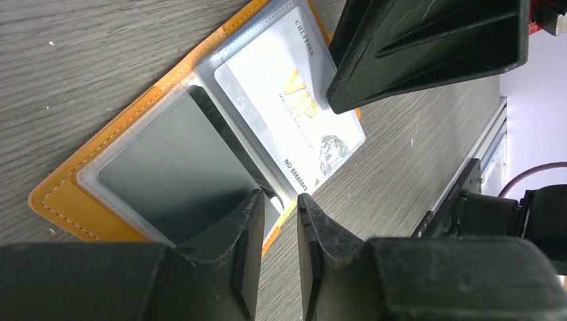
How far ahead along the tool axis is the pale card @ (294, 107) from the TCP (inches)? 1.4
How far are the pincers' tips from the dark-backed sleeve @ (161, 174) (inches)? 2.3
